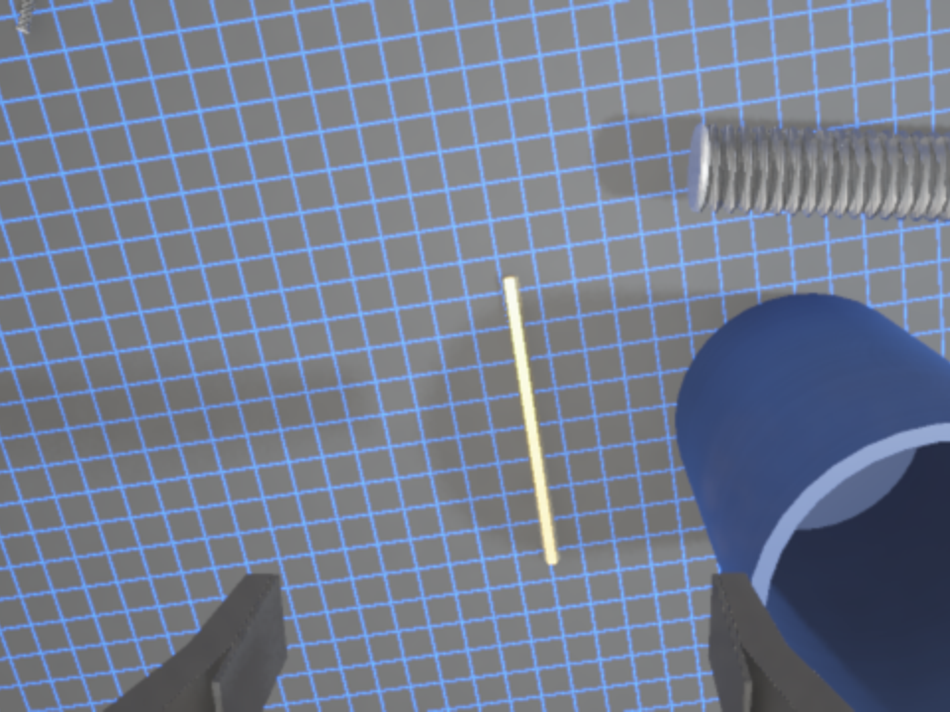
[INFO] the mug at (x=921, y=529) L-R distance from jaws: 3.9 inches to the right.
[INFO] depth to the mug at (x=921, y=529): 9.1 inches.
[INFO] point (x=416, y=444) side relative to gripper (left/right): Left.
[INFO] closest to end effector among point (x=776, y=388) and point (x=881, y=568): Point (x=776, y=388).
[INFO] the driver bit at (x=531, y=416) distance from fingertips: 4.1 inches.
[INFO] gripper approach offset of point (x=416, y=444): 4.3 inches.
